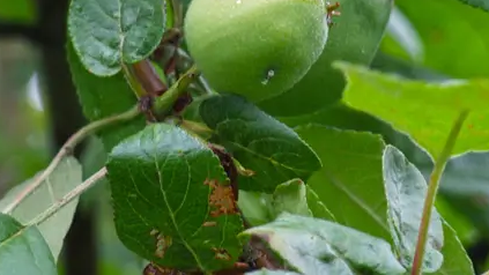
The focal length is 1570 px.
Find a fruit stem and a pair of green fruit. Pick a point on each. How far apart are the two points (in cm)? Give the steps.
Fruit stem: at (173, 94), depth ≈ 35.5 cm
Pair of green fruit: at (289, 17), depth ≈ 33.9 cm
Difference across the image ≈ 3.1 cm
Depth difference = 35.5 - 33.9 = 1.6 cm
Straight-line distance = √(difference across the image² + depth difference²) = √(3.1² + 1.6²) = 3.5 cm
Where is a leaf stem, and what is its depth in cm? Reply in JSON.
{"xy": [69, 150], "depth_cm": 38.2}
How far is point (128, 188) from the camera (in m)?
0.338
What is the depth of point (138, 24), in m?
0.365
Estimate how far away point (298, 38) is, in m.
0.341
